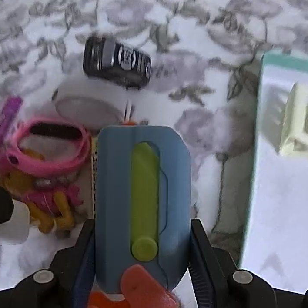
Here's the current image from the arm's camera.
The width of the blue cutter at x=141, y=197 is 1.5 in.
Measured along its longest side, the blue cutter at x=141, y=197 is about 2.2 in.
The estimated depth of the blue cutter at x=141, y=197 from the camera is 4.1 in.
